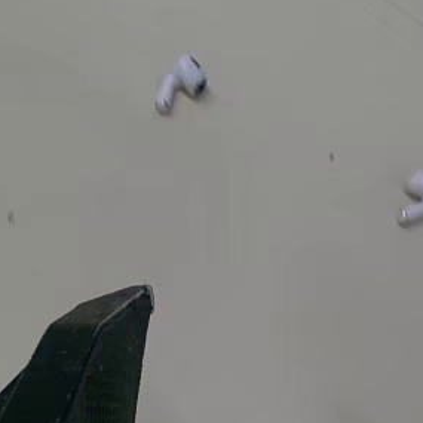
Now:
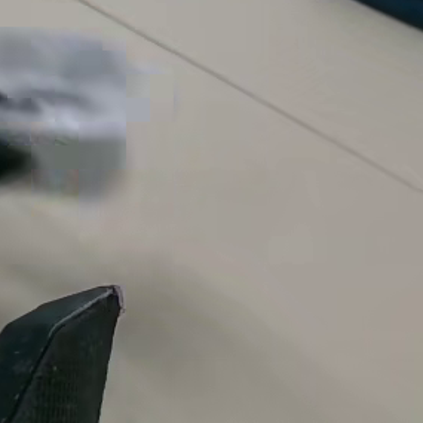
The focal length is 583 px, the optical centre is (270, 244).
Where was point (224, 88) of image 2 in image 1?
out of view
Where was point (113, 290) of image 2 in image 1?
on the gripper
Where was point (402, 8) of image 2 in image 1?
out of view
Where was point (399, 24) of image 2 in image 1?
out of view
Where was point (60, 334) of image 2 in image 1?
on the gripper
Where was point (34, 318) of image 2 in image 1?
on the gripper
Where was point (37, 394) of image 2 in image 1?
on the gripper
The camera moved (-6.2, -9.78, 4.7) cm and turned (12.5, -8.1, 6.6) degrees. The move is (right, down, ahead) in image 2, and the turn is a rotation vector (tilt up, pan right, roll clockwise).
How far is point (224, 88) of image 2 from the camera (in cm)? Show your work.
Same point in image 1: out of view, so can't triangulate
Depth ≈ 46.9 cm
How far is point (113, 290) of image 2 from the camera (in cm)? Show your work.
Same point in image 1: it moves with the camera, so can't triangulate
Depth ≈ 10.3 cm
